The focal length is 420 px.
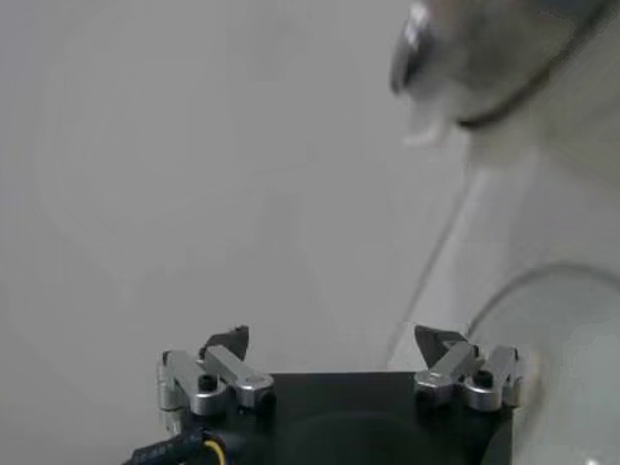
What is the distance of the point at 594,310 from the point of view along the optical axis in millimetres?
347

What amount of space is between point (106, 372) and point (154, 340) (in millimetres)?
103

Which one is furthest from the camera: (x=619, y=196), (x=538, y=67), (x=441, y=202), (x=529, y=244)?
(x=441, y=202)

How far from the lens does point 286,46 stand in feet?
2.019

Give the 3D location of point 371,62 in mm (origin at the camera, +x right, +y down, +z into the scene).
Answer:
(93, -256, 627)

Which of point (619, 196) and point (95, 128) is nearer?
point (619, 196)

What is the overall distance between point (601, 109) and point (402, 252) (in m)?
0.426

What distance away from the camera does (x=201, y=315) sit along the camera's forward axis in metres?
0.693

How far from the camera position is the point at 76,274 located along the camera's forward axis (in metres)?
0.668

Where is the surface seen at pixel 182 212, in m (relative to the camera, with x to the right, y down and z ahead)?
(-0.202, -0.031, 0.657)

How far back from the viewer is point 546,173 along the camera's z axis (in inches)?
18.90

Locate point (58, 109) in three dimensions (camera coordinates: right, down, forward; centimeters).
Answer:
(-37.7, -18.4, 62.0)

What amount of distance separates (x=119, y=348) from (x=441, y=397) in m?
0.671

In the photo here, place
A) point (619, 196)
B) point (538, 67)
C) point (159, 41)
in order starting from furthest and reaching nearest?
point (159, 41) → point (619, 196) → point (538, 67)

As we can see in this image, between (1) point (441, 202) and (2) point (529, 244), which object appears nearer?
(2) point (529, 244)

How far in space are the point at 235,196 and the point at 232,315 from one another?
200 mm

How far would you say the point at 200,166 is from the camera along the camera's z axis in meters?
0.644

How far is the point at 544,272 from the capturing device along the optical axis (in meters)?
0.421

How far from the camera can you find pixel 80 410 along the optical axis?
71.6cm

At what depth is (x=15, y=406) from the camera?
70.8cm

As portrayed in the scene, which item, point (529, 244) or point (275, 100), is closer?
point (529, 244)

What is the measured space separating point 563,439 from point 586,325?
9.4 centimetres

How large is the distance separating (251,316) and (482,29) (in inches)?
21.94
